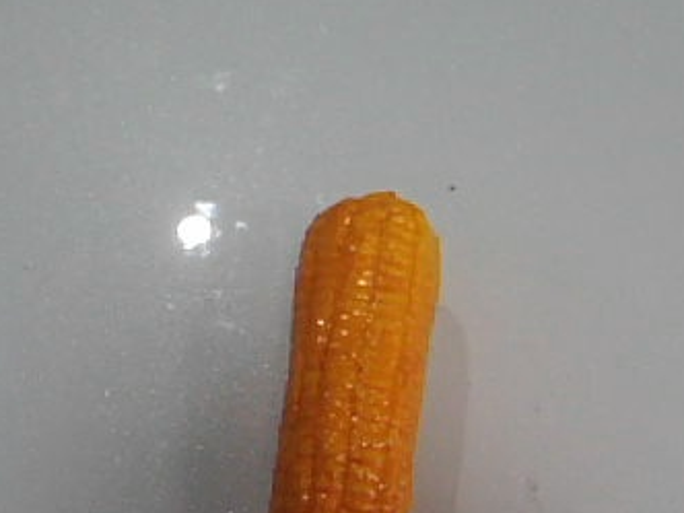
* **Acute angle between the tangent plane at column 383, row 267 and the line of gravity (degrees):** 82 deg
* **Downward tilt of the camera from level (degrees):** 61 deg
